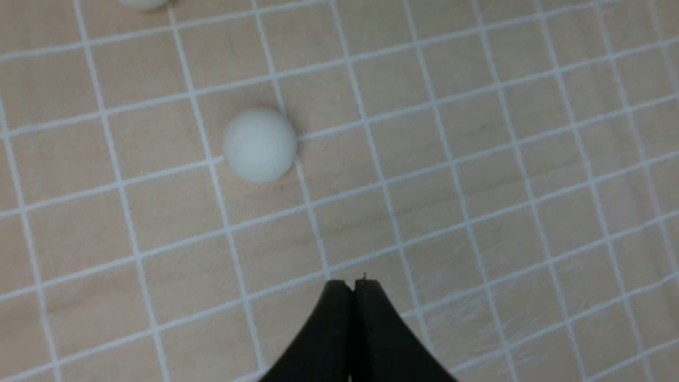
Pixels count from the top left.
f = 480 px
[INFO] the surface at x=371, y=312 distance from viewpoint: 9.6 cm
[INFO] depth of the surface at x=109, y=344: 24.7 cm
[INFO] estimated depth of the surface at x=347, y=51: 30.1 cm
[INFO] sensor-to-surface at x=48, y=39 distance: 26.2 cm
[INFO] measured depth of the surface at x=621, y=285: 32.6 cm
